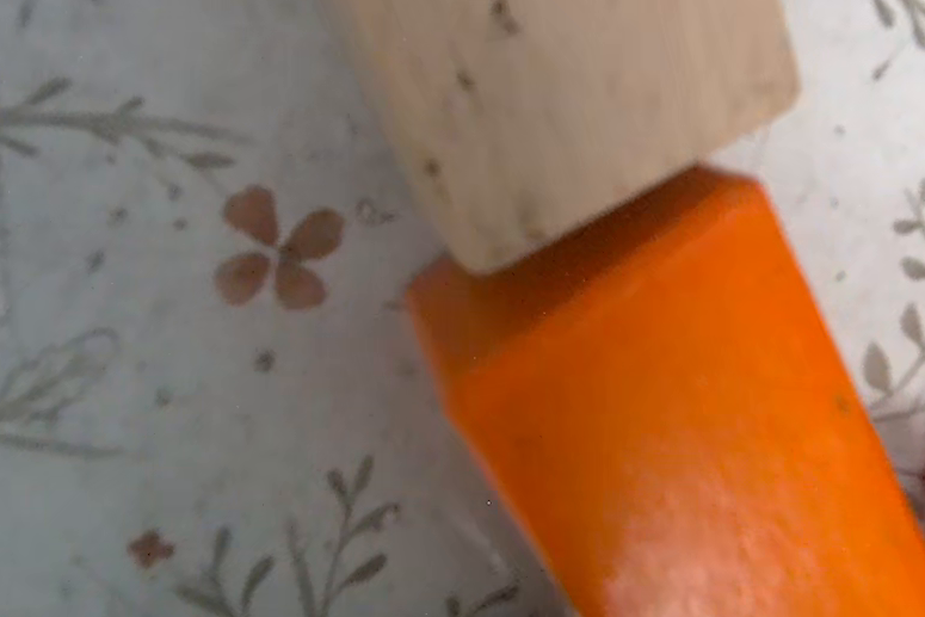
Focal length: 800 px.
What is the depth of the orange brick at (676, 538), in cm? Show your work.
Real size: about 2.9 cm
Edges: (565, 591), (878, 445)
Size in pixels = sqrt((878 - 565)^2 + (591 - 445)^2) = 345 px
Depth = focal length * real size / size in pixels = 800 * 2.9 / 345 = 6.7 cm
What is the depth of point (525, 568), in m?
0.095
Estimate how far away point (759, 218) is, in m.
0.062
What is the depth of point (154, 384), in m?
0.079
